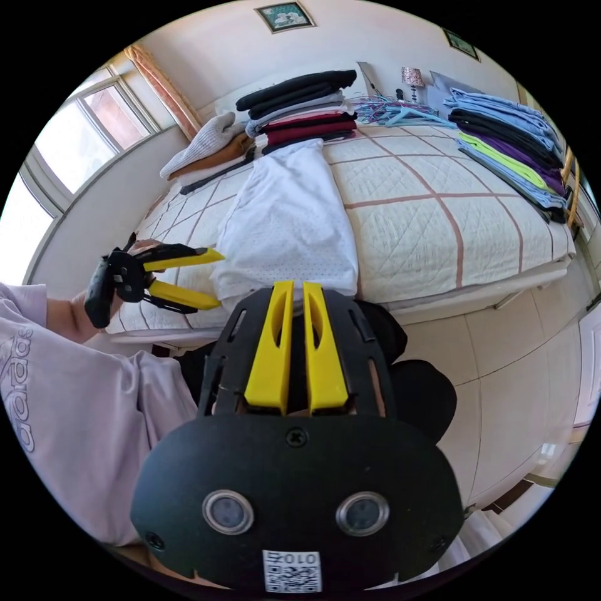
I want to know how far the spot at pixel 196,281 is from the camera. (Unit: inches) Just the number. 13.4
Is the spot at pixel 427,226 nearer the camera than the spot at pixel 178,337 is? yep
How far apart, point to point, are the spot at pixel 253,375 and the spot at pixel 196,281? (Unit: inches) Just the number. 13.8
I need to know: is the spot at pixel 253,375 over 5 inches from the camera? nope
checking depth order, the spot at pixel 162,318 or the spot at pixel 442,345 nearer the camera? spot at pixel 162,318
